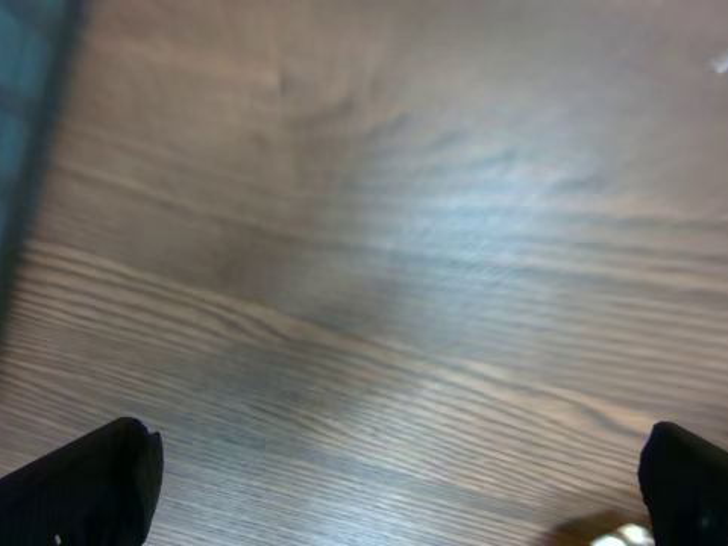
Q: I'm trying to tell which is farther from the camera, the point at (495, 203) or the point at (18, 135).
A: The point at (495, 203)
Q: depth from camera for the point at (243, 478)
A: Approximately 278 millimeters
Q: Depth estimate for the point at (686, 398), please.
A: Approximately 277 millimeters
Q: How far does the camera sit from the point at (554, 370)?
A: Approximately 275 millimeters
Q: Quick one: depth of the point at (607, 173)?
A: Approximately 266 millimeters
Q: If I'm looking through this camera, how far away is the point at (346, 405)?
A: Approximately 275 millimeters
